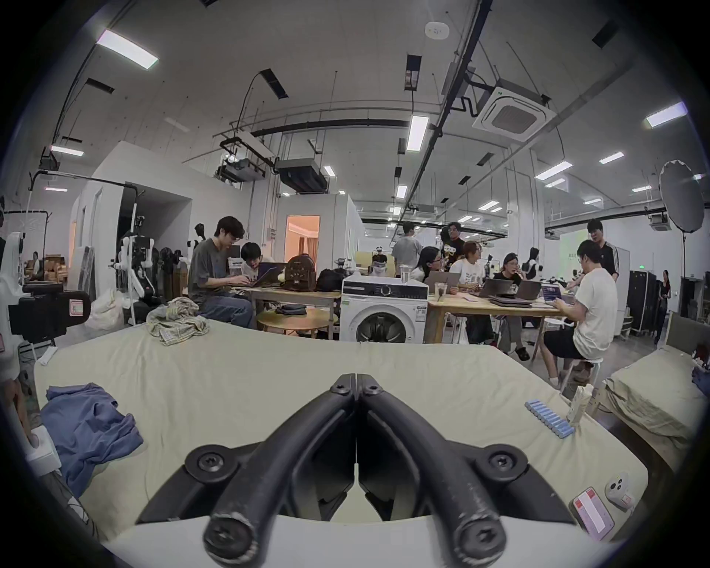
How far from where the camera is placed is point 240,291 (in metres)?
1.569

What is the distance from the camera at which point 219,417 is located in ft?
1.245

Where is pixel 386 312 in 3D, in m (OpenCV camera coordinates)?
(0.211, 0.186, 1.379)

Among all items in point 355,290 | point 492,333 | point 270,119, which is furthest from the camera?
point 270,119

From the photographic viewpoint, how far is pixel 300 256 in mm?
1527

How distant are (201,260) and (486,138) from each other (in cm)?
739.9

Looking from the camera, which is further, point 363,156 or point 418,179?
point 363,156

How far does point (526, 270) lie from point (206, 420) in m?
4.573

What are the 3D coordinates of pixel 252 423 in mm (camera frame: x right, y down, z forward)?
(-246, 334, 395)

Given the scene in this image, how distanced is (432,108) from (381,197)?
4.546 metres

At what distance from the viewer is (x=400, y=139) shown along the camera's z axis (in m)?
5.718

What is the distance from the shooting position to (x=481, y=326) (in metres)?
1.840

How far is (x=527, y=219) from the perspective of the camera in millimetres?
4678

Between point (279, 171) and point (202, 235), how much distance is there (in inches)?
109.67

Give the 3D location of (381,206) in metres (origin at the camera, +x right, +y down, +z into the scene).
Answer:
(1.030, -3.057, 7.866)

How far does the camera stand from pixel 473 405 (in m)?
0.494

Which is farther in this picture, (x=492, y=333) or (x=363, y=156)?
(x=363, y=156)

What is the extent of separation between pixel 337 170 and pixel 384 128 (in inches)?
105.90

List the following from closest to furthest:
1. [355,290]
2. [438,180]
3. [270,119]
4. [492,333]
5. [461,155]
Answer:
[355,290], [492,333], [270,119], [461,155], [438,180]

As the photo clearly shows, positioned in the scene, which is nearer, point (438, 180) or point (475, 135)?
point (475, 135)

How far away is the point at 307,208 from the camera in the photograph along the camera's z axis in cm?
631.9

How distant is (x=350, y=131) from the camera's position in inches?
214.69

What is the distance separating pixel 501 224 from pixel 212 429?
343.11 inches
